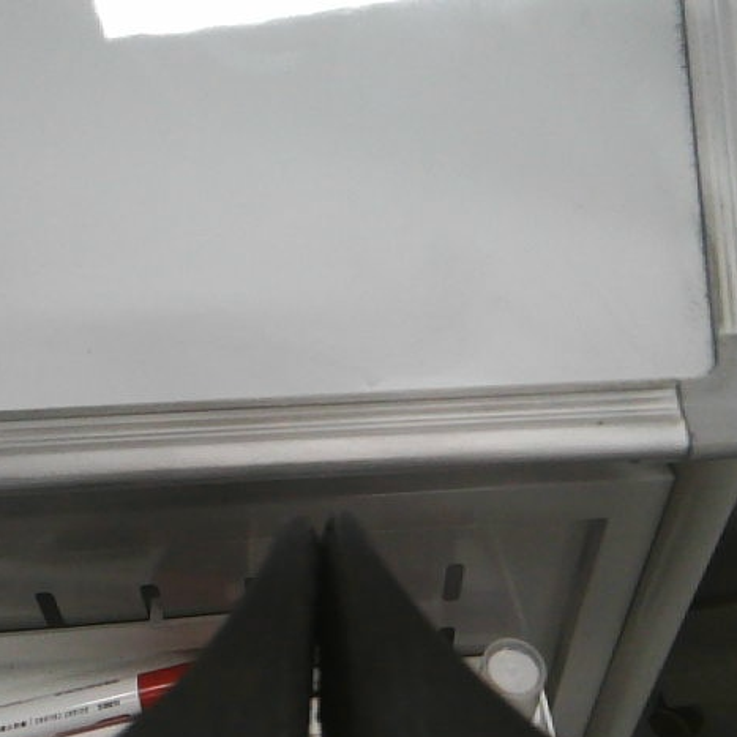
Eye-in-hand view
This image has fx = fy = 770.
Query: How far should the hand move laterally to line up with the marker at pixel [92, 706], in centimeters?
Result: left 8.9
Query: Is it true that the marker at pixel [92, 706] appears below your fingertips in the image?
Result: Yes.
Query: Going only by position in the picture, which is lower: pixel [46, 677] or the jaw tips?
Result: Pixel [46, 677].
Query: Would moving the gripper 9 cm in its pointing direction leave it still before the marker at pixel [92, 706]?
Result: Yes.
